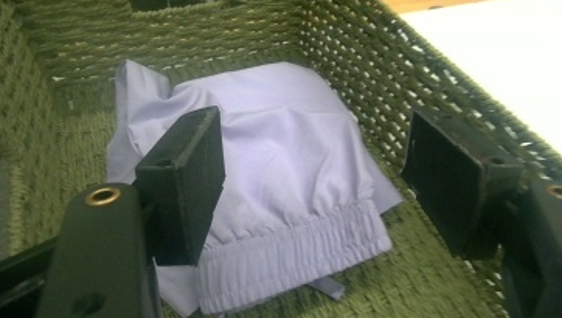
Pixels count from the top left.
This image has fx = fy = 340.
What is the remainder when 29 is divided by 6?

5

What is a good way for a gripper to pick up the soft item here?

Pinch a thick fold of it gently and lift slowly so that it doesn't snag on the weave.

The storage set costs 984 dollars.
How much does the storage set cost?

984 dollars

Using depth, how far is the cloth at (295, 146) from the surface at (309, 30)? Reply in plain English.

They're about 6.1 inches apart.

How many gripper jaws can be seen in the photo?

There are two gripper jaws.

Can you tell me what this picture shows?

A light purple piece of fabric with a gathered, elastic-looking edge lies in a green woven basket, with black gripper jaws on either side.

